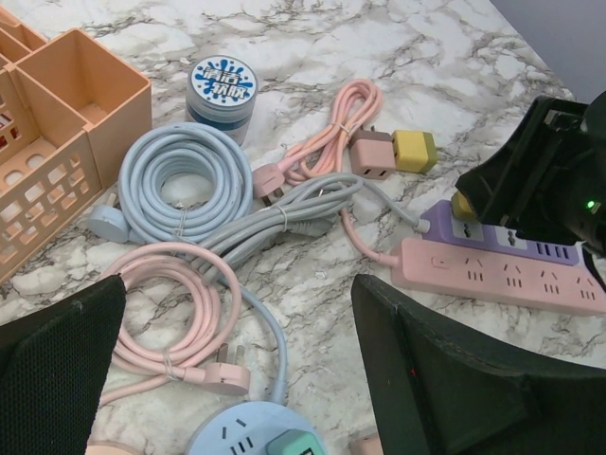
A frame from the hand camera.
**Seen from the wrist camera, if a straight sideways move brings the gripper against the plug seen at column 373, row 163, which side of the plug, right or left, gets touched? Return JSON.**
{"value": "left"}

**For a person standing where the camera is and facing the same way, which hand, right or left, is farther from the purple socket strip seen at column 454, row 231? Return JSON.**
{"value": "left"}

